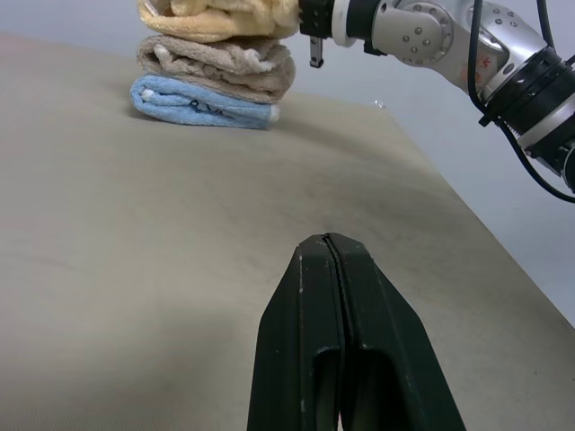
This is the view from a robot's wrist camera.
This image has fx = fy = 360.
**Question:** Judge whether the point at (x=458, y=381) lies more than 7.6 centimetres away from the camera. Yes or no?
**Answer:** yes

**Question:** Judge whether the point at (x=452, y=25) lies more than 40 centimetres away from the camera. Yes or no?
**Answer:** no

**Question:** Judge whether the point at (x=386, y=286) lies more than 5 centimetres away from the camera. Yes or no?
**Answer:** yes

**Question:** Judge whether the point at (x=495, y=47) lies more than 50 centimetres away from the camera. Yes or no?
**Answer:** no

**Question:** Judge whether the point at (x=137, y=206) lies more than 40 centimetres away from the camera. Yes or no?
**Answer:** no

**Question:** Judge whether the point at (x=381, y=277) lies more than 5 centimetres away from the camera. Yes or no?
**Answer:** yes

